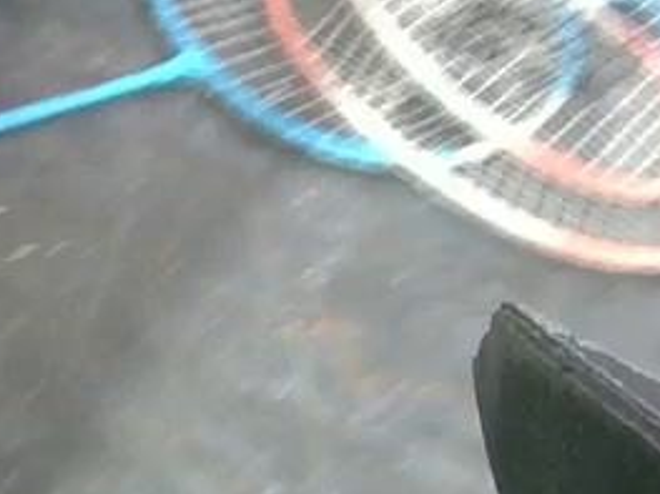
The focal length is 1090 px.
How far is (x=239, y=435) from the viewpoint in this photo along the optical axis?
367 millimetres

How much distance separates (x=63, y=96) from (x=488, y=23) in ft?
0.78

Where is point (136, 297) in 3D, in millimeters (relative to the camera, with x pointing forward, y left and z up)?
(386, 70, -18)

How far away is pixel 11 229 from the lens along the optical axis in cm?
38.2

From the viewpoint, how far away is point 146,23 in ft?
1.58

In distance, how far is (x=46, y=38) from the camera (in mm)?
451

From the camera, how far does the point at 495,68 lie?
1.794 feet

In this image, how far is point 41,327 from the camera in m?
0.36

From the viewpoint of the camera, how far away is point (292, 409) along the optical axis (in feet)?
1.25

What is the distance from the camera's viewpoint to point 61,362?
0.36 meters

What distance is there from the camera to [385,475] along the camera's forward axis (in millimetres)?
380

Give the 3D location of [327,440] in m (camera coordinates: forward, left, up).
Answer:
(0.380, 0.002, -0.066)

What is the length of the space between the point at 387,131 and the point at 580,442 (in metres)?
0.38

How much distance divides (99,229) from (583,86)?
11.04 inches

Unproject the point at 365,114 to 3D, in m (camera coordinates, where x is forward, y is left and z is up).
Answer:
(0.490, -0.014, 0.060)

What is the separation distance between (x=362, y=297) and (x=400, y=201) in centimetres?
6.0
